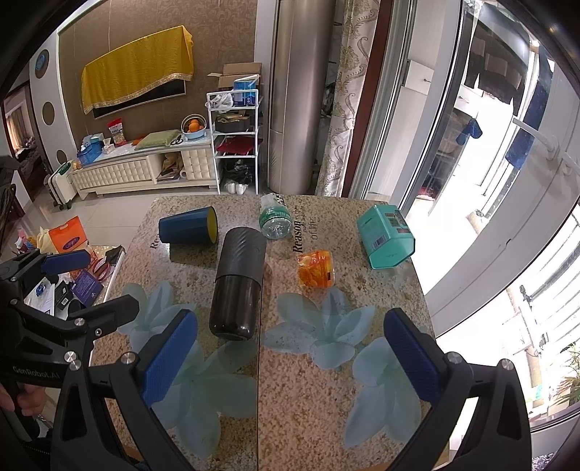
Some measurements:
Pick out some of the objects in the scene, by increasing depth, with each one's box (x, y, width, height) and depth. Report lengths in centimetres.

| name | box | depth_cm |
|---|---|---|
| black tumbler | [209, 227, 57, 113] | 29.5 |
| orange snack package | [298, 250, 37, 38] | 35.6 |
| teal box | [357, 205, 58, 64] | 36.4 |
| dark blue cup | [158, 207, 60, 38] | 39.2 |
| clear plastic bottle | [259, 193, 33, 46] | 42.5 |
| cardboard box | [208, 62, 54, 27] | 121.2 |

